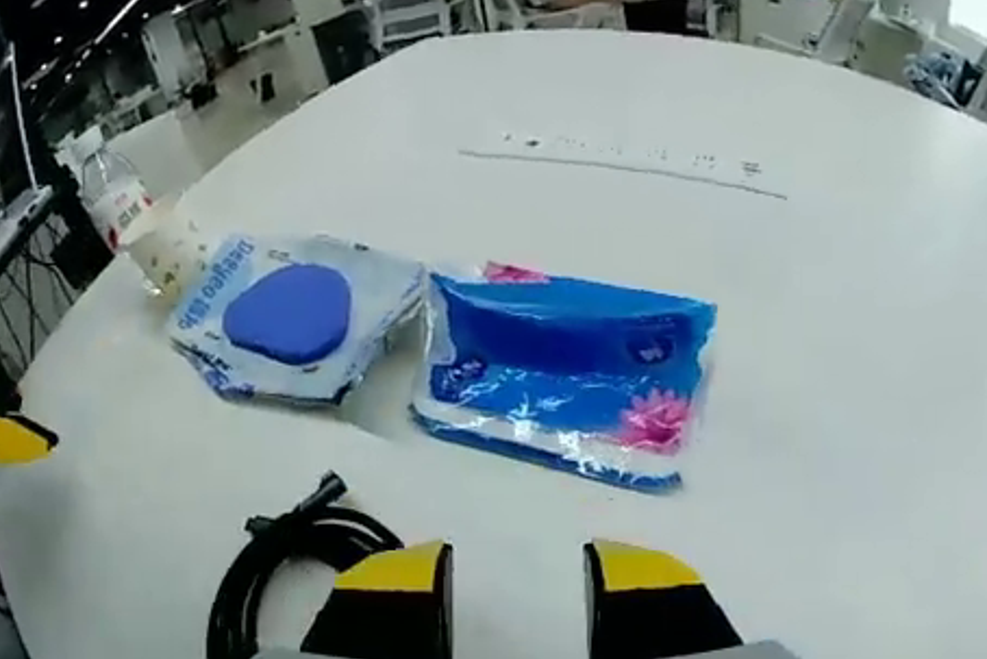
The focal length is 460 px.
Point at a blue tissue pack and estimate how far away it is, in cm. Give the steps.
Location: (575, 375)
Opposite edges: (427, 352), (699, 399)
Span in the image = sqrt((699 - 427)**2 + (399 - 352)**2) = 276 px
Physical span ~ 12.3 cm
Distance from the camera = focal length * physical span / span in the image = 460 * 12.3 / 276 = 20.5 cm
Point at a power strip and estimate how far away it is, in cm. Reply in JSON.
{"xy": [742, 175], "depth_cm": 31.8}
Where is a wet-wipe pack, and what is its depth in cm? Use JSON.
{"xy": [283, 320], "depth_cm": 25.6}
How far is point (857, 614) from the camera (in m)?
0.120
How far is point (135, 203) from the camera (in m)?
0.279
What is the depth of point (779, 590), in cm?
13.6
